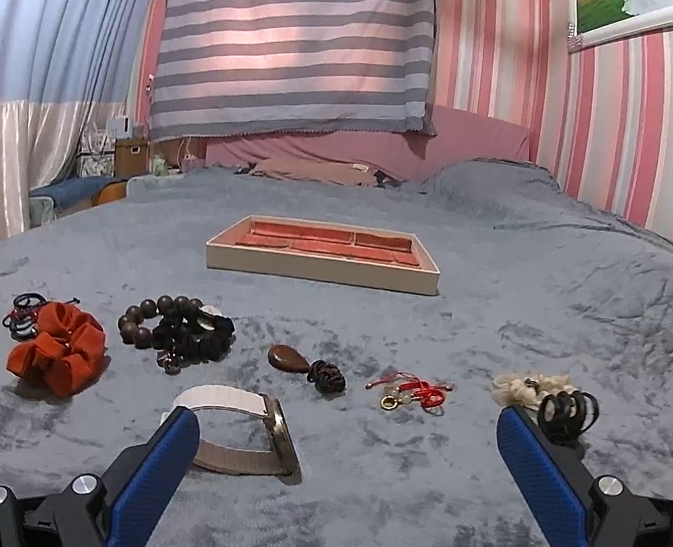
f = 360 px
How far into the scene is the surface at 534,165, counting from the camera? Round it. 178 cm
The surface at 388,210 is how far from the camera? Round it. 114 cm
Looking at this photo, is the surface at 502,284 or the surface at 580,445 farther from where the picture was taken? the surface at 502,284
